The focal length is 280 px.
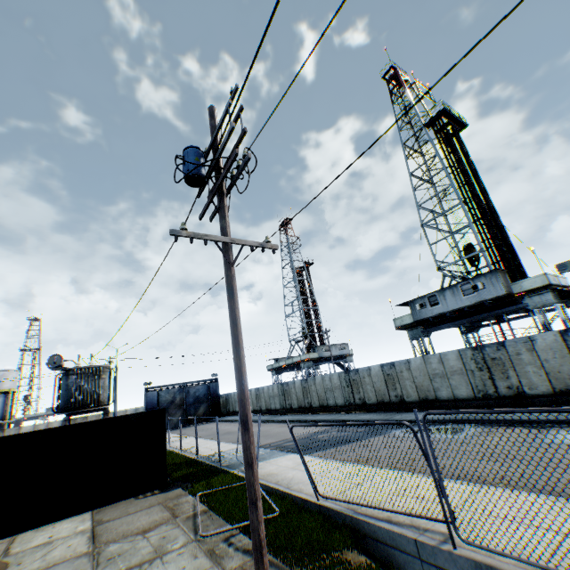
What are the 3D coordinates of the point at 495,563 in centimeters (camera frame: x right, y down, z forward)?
(325, 429, 439)

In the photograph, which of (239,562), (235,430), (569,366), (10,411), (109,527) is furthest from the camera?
(10,411)

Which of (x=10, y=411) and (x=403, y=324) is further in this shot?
(x=10, y=411)

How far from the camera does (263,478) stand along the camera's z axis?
10.5 metres

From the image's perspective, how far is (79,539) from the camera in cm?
800

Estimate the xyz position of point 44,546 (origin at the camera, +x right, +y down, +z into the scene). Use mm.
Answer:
(-6710, 7280, 7938)

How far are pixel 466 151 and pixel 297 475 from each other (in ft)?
106

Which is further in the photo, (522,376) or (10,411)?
(10,411)

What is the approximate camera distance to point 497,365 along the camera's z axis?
1586 centimetres

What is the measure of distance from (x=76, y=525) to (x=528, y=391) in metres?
20.1

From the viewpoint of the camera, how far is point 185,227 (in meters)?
5.38

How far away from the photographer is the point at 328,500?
7.72 metres

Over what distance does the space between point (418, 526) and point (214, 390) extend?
4532 centimetres

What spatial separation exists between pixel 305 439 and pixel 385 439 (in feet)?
17.4

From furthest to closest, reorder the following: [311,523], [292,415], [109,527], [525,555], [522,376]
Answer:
[292,415], [522,376], [109,527], [311,523], [525,555]

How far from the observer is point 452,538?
16.2 ft

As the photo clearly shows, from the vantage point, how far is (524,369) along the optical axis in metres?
14.9

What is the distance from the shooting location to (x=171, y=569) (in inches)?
226

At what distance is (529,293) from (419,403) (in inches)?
400

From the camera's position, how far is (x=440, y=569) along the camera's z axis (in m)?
4.98

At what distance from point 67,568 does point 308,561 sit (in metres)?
5.66

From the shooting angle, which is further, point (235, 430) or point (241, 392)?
point (235, 430)

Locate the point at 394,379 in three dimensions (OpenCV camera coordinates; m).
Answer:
(8.16, 7.04, 21.16)
